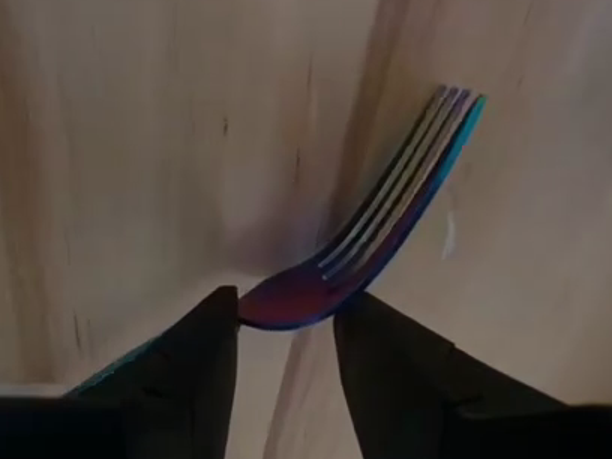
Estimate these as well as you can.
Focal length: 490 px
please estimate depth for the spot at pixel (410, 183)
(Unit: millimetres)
107 millimetres

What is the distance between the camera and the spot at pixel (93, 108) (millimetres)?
90 millimetres

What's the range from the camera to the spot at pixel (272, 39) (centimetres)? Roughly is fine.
9 centimetres

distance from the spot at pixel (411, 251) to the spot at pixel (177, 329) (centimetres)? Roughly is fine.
7 centimetres

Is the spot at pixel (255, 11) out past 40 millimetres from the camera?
yes

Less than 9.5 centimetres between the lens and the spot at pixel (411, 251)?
no

